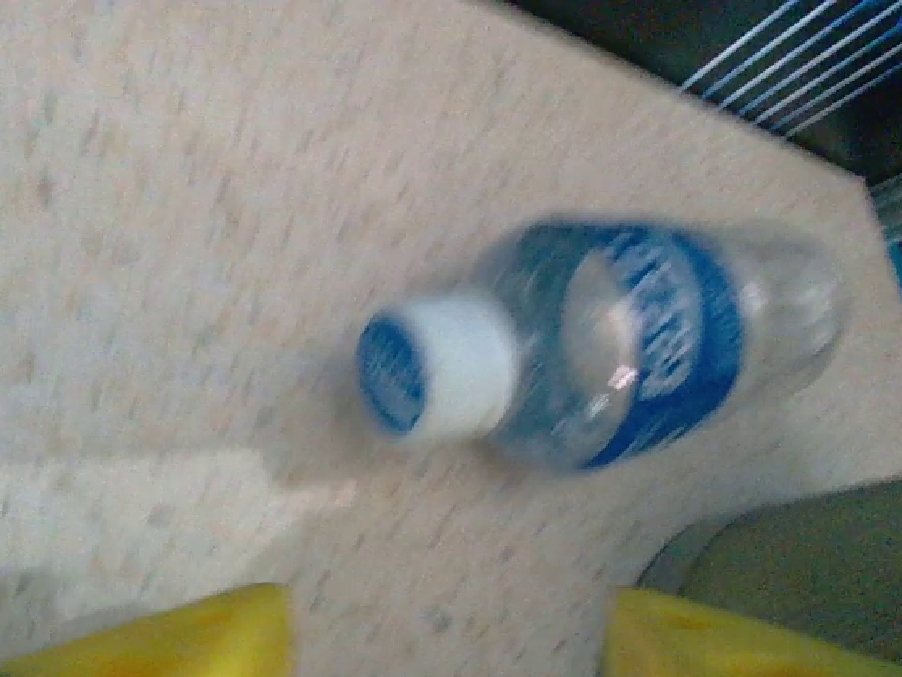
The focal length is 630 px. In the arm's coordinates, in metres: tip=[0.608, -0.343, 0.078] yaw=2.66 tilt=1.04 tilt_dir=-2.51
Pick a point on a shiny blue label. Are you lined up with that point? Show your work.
Shiny blue label: pixel (673, 323)
Going straight down, the gripper lands at: (295, 628)
Gap right in the image: about 0.052 m
Gap up in the image: about 0.061 m
Image right, in the arm's axes = (cos(yaw), sin(yaw)) = (cos(2.66), sin(2.66)) = (-0.886, 0.463)
Image up, in the arm's axes = (-sin(yaw), cos(yaw)) = (-0.463, -0.886)
Move = gap right * image right + gap up * image up = 0.052 * (-0.886, 0.463) + 0.061 * (-0.463, -0.886) = (-0.074, -0.030) m
Goal = tip + move = (0.608, -0.343) + (-0.074, -0.030) = (0.534, -0.373) m
Length of the move = sqrt((-0.074)^2 + (-0.030)^2) = 0.080 m
Lined up (within 0.02 m)? 0.080 >= 0.02, so no
